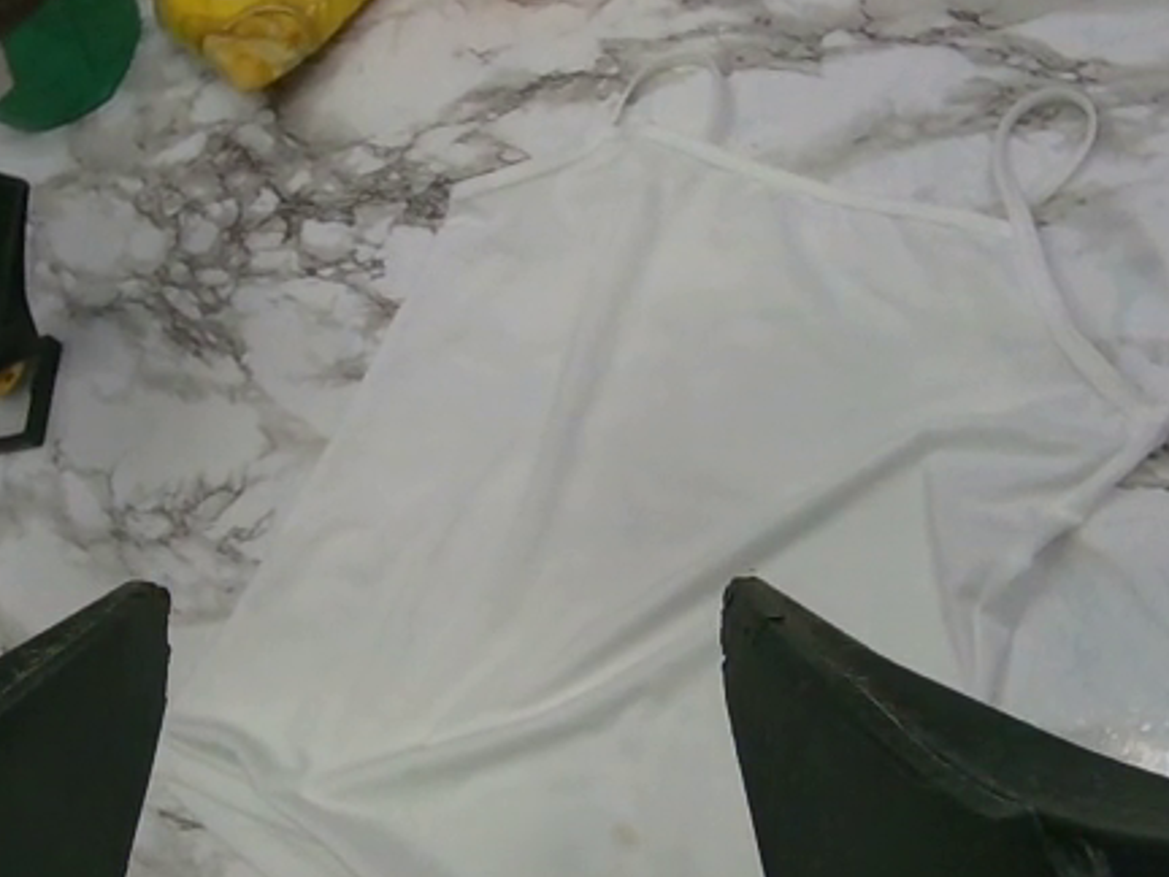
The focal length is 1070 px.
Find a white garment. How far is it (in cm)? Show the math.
Location: (677, 366)
Opposite edges: (382, 348), (993, 686)
Size in pixels = sqrt((993 - 382)^2 + (686 - 348)^2) = 698 px
True size: about 30.7 cm
Depth = focal length * true size / size in pixels = 1070 * 30.7 / 698 = 47.1 cm
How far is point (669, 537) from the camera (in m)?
0.431
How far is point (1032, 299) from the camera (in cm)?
39.8
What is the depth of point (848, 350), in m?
0.423
